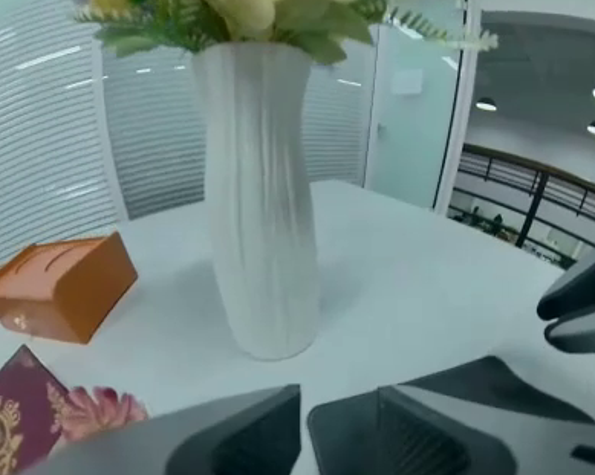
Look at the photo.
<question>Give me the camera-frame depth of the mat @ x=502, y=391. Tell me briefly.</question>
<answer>About 12.9 centimetres.</answer>
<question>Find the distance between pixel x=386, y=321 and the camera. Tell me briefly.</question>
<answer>It's 23.6 centimetres away.</answer>
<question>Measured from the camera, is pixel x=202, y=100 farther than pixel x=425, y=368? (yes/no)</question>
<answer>No.</answer>
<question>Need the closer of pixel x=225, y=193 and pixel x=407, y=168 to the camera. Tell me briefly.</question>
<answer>Looks like pixel x=225, y=193.</answer>
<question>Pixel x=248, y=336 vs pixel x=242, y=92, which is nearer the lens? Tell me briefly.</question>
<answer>Looks like pixel x=242, y=92.</answer>
